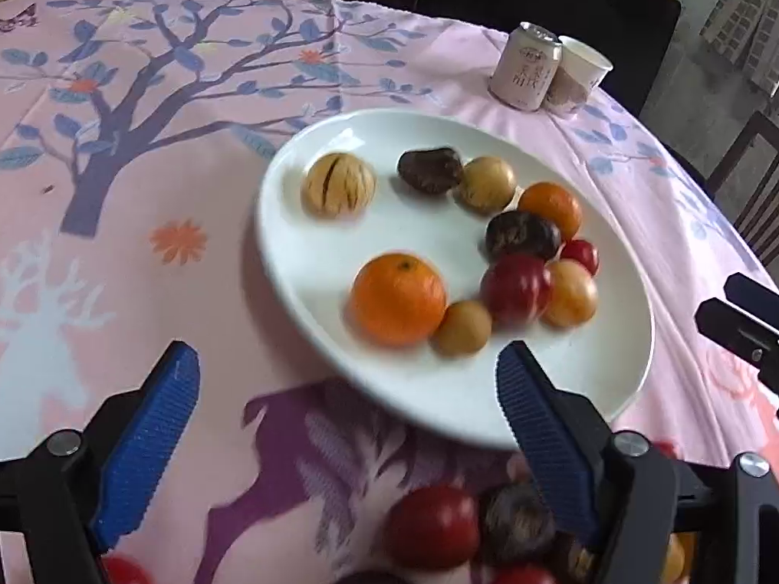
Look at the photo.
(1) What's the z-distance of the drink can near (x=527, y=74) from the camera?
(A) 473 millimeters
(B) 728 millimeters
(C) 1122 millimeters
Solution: (A) 473 millimeters
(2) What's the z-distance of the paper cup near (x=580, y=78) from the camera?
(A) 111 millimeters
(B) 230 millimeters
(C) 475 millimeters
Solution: (C) 475 millimeters
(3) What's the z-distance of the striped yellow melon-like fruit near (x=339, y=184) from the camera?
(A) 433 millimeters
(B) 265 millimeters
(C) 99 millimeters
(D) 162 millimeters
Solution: (B) 265 millimeters
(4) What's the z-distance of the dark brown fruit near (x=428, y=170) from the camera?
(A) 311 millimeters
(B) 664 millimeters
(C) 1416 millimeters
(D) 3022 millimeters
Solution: (A) 311 millimeters
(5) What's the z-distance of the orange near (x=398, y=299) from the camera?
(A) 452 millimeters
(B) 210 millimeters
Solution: (B) 210 millimeters
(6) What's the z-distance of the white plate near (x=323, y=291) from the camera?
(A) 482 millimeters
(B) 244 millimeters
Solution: (B) 244 millimeters
